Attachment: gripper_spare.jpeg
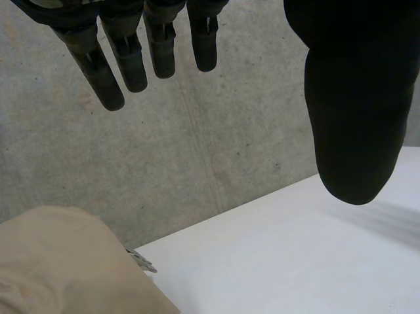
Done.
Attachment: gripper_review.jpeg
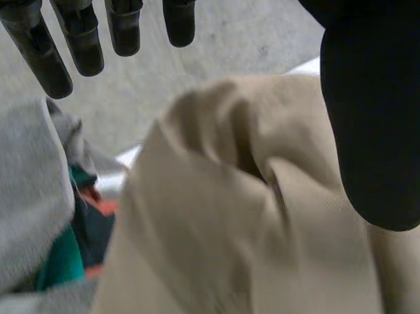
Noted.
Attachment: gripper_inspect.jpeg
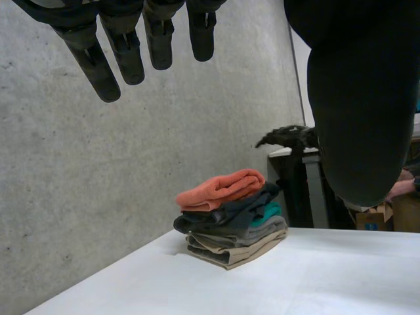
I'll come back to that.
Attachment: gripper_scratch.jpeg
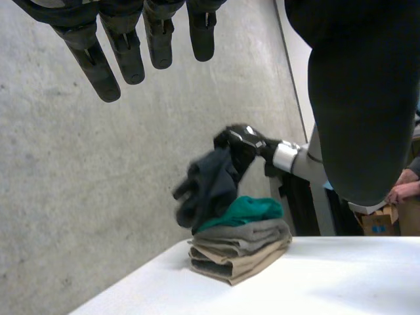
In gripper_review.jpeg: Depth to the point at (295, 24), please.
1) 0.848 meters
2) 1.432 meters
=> 1)
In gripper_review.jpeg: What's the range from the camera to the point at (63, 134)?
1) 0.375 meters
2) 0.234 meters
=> 1)
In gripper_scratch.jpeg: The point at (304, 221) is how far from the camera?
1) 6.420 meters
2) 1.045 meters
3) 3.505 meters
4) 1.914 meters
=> 4)
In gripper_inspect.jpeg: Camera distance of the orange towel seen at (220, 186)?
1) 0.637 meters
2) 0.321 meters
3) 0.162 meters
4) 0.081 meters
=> 1)
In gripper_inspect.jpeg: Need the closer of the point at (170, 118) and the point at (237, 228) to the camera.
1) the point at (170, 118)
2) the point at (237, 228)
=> 2)
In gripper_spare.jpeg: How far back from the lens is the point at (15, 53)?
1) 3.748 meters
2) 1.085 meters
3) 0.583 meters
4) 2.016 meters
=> 3)
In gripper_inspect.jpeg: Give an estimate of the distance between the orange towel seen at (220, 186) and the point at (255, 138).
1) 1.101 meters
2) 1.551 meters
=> 1)
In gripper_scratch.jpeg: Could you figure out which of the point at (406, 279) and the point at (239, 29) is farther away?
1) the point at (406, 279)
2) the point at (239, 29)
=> 2)
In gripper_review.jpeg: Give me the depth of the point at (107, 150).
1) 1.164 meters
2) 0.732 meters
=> 2)
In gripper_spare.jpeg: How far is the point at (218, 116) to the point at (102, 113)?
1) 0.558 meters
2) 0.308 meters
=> 2)
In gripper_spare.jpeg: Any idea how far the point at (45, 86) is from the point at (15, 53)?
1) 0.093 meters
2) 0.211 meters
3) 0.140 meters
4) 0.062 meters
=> 1)
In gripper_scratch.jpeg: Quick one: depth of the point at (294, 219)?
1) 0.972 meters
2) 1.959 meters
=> 2)
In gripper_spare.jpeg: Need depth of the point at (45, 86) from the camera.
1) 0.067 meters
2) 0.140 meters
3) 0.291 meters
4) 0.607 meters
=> 4)
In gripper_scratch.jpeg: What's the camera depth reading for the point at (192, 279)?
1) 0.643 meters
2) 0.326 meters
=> 1)
